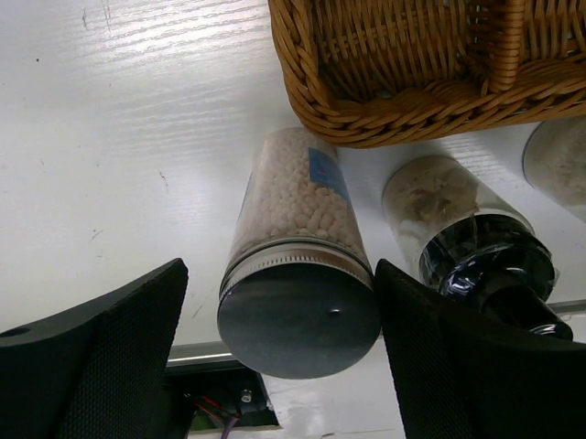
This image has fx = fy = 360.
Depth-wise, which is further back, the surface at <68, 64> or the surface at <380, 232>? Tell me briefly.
The surface at <380, 232> is further.
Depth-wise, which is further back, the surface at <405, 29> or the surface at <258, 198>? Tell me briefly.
The surface at <405, 29> is further.
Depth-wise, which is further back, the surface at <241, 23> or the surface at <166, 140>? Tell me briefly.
The surface at <166, 140> is further.
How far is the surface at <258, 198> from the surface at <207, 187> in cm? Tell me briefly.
About 11.3cm apart.
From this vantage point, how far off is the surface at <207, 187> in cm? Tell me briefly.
I'd estimate 26.0cm.
